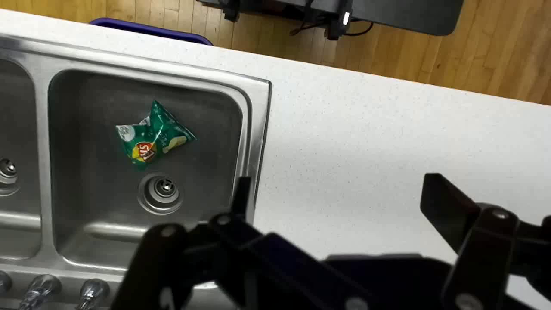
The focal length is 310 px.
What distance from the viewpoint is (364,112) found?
616 mm

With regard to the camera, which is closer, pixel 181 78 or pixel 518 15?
pixel 181 78

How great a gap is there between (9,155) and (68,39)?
37.7cm

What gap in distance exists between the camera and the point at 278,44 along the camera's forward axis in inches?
54.96

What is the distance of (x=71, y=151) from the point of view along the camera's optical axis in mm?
678

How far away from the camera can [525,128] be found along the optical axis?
64.5 cm

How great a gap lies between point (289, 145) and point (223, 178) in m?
0.228

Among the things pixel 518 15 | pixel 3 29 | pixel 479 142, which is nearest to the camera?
pixel 3 29

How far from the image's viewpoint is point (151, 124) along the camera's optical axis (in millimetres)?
684

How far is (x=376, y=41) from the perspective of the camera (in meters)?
1.412

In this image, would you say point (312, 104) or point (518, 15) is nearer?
point (312, 104)

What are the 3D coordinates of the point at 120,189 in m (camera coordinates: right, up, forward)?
(-0.388, -0.093, 0.772)

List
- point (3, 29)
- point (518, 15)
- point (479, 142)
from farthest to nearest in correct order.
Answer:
point (518, 15) > point (479, 142) > point (3, 29)

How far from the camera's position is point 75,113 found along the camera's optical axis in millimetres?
674

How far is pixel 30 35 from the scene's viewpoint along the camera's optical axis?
54.2 cm

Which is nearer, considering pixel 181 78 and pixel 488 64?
pixel 181 78

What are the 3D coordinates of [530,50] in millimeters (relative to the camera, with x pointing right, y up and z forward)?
(1176, 473, 1468)

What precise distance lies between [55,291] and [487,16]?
184.5 cm

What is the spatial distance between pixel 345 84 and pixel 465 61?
117.2 cm

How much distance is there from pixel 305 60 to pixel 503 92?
973 mm

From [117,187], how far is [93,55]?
1.121ft

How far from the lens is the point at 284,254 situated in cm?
9.1

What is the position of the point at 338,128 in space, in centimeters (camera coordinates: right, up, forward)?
(11.8, 4.5, 62.2)
